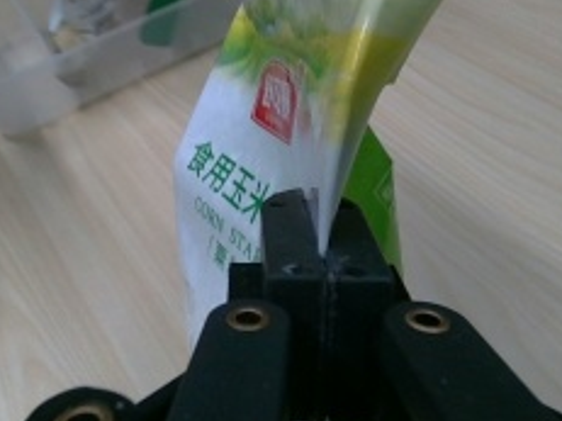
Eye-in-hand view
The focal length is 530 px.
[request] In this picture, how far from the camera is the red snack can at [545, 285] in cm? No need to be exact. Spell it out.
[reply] Not in the image.
[request] How far is pixel [548, 135] from where the picture was taken in cm? No need to be exact. Spell it out.
[reply] Thirty-two centimetres.
[request] Can you tell me whether pixel [178, 69] or the green-and-white starch bag at [310, 59] is closer to the camera?
[reply] The green-and-white starch bag at [310, 59].
